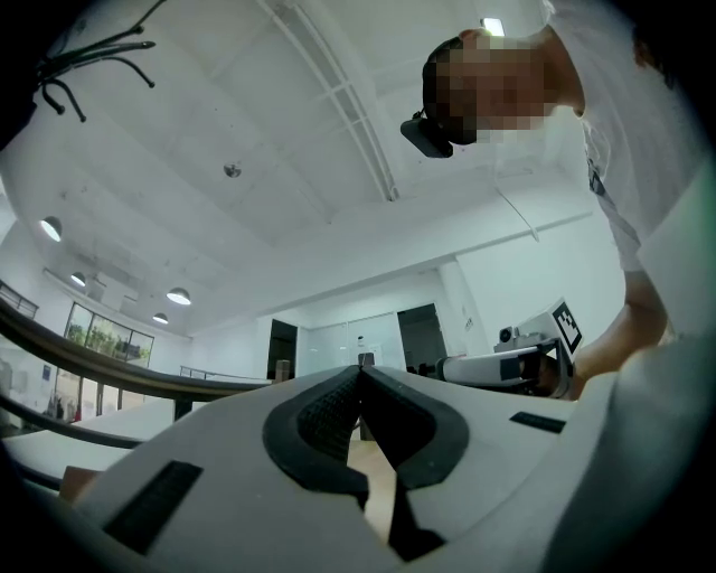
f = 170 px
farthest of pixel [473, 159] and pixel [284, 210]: pixel [284, 210]
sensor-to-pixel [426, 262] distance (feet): 8.2
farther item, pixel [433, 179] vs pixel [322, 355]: pixel [322, 355]
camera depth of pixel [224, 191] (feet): 8.7
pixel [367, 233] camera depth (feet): 10.1
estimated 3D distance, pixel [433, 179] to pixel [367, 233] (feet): 5.7
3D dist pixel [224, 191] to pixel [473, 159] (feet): 16.2
